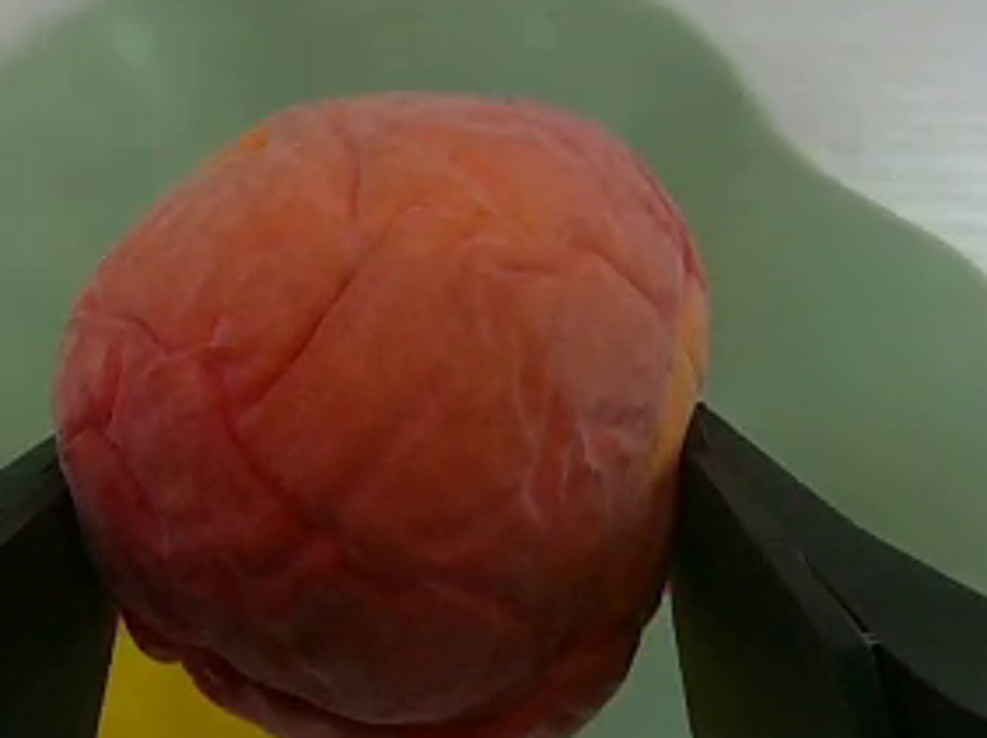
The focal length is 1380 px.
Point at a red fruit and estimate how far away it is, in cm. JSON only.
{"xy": [376, 421], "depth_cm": 11.0}
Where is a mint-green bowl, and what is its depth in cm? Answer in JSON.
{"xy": [890, 365], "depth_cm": 20.0}
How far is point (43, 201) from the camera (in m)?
0.233
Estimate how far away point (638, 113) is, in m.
0.208
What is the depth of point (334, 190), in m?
0.119
